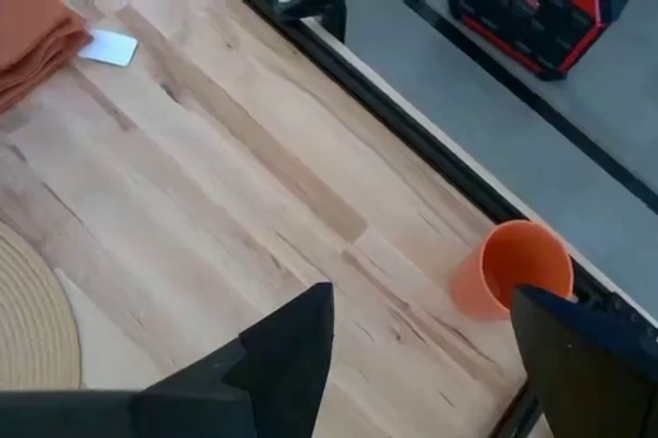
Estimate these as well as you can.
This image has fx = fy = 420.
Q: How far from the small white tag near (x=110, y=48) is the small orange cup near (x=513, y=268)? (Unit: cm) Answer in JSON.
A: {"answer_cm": 45.6}
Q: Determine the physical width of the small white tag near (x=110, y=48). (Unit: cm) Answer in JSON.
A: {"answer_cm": 4.4}
